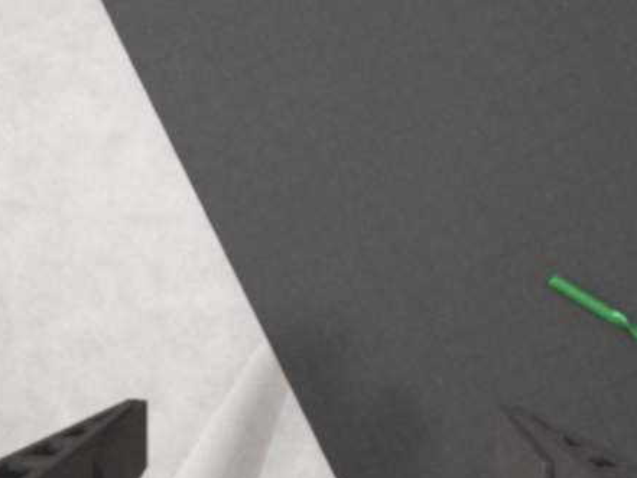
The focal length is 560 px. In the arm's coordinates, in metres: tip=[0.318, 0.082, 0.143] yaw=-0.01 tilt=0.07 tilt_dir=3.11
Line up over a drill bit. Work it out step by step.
Drill bit: pixel (611, 315)
Spot straight below the gripper: (341, 301)
Error right in the image ≈ 0.144 m
Error up in the image ≈ -0.004 m
Image right, in the arm's axes = (cos(yaw), sin(yaw)) = (cos(-0.01), sin(-0.01)) = (1.000, -0.010)
Image up, in the arm's axes = (-sin(yaw), cos(yaw)) = (0.010, 1.000)
Move = error right × image right + error up × image up = 0.144 × (1.000, -0.010) + (-0.004) × (0.010, 1.000) = (0.144, -0.005) m
Goal = tip + move = (0.318, 0.082) + (0.144, -0.005) = (0.462, 0.077) m
Distance to move = √(0.144² + (-0.005)²) = 0.144 m
Already lined up (within 0.02 m)? 0.144 ≥ 0.02, so no
